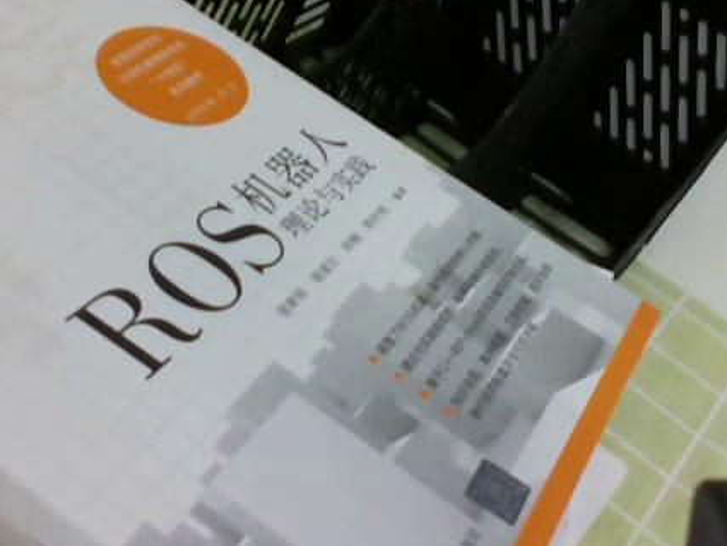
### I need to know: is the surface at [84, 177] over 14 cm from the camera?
Yes.

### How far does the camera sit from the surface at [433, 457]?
About 26.5 cm.

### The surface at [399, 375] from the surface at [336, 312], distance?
About 2.6 cm.

